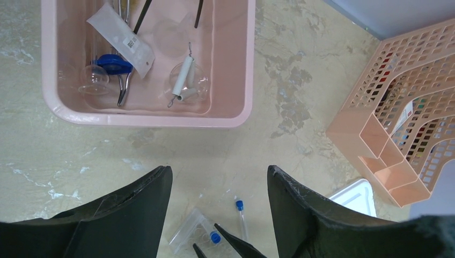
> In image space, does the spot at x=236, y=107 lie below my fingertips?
No.
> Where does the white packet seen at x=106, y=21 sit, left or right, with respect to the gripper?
left
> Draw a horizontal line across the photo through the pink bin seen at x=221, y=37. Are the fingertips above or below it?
Below.
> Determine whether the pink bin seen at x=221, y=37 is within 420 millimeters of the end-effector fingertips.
Yes.
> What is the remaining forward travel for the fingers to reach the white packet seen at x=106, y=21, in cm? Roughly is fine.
22
